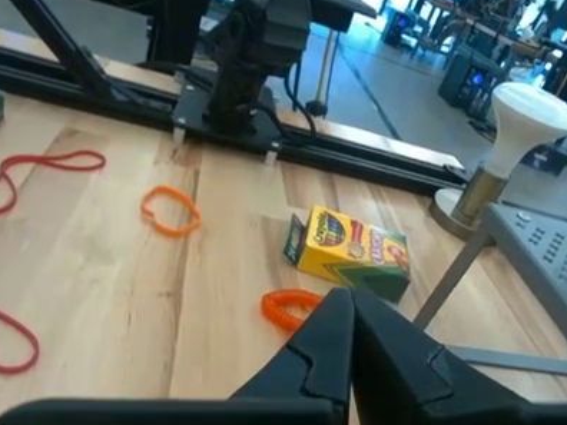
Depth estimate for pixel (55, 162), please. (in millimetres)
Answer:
427 mm.
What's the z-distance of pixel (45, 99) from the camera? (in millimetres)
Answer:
Pixel (45, 99) sits about 513 mm away.
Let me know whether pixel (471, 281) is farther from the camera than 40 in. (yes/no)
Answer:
no
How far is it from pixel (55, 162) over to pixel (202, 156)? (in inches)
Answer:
Close to 5.8 in.
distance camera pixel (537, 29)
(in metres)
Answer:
I'd estimate 3.704 m.
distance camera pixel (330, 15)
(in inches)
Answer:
Its depth is about 39.1 in.
